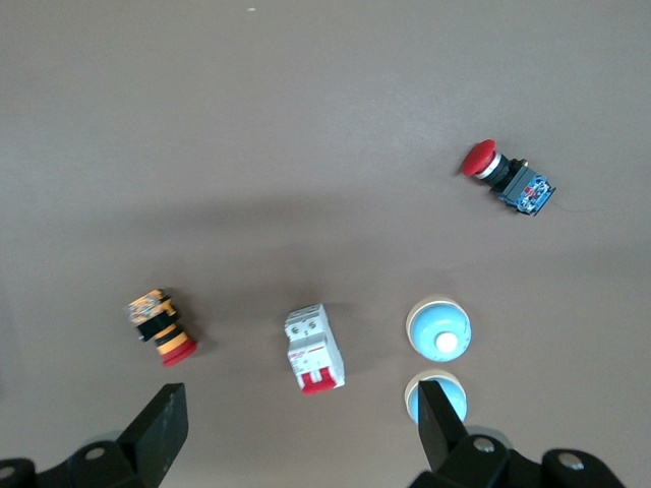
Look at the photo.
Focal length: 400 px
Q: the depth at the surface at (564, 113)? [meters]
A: That's 0.367 m.
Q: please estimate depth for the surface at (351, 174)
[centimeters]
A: I'd say 38.5 cm.
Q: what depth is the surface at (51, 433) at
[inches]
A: Roughly 18.0 in.
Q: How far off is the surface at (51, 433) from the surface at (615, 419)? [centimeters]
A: I'd say 64.4 cm.
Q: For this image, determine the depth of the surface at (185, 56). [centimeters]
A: I'd estimate 36.7 cm.
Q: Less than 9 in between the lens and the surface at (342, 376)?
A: Nope.
